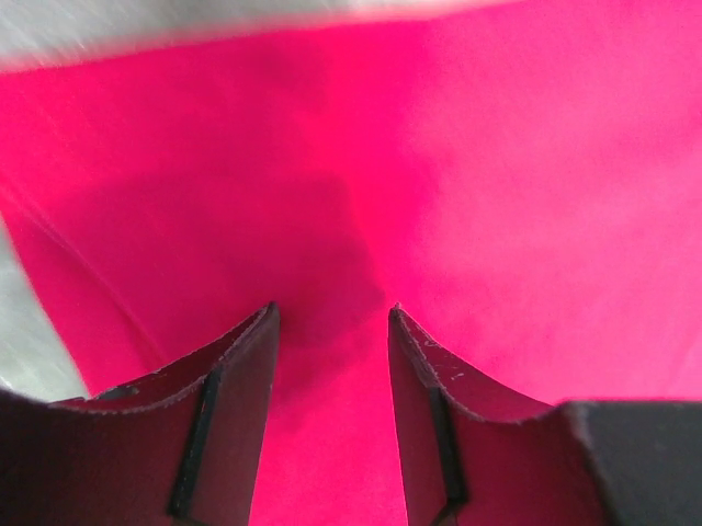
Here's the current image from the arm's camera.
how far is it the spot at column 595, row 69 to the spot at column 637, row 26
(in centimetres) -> Around 2.6 cm.
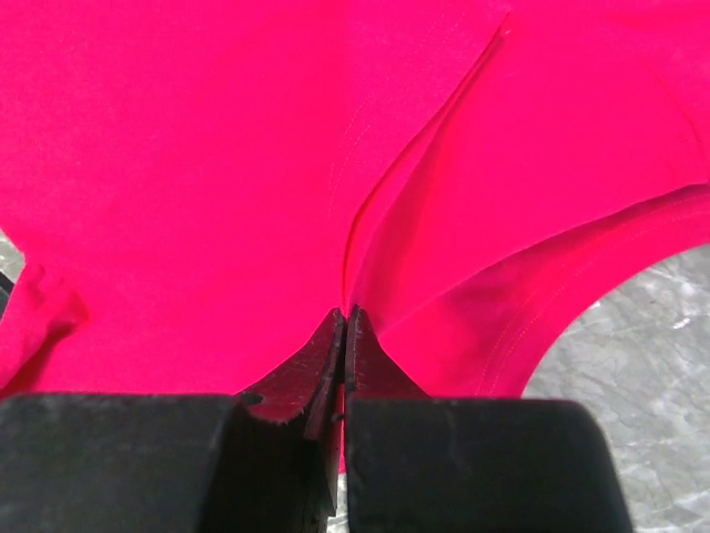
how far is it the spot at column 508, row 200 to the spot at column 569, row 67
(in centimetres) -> Around 6.7 cm.
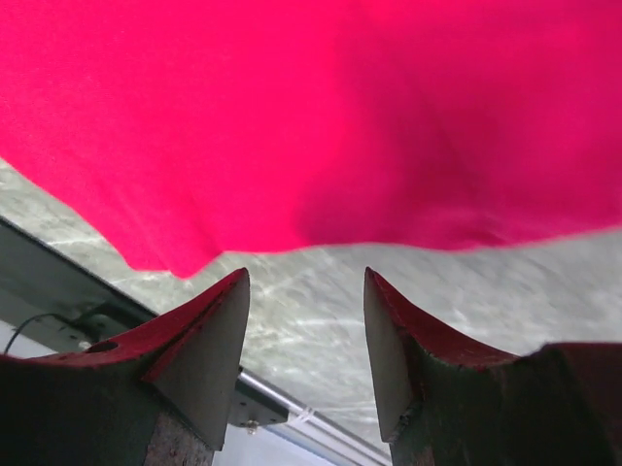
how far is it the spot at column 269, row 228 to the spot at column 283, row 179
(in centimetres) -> Around 3.2 cm.
